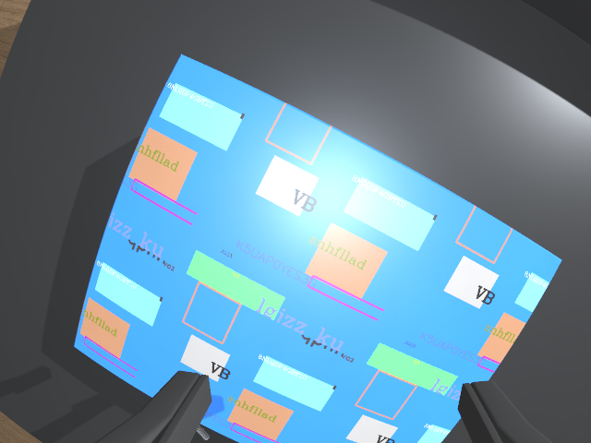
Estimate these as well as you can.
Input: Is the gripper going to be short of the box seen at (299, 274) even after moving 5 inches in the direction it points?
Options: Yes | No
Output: No
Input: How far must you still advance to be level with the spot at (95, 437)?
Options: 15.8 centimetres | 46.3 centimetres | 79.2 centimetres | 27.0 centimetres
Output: 15.8 centimetres
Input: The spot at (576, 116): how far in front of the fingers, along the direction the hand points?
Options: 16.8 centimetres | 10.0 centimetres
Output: 16.8 centimetres
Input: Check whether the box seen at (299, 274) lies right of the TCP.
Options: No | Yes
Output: No
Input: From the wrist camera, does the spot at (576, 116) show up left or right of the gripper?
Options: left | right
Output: right
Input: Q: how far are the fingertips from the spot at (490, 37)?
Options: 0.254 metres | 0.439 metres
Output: 0.254 metres
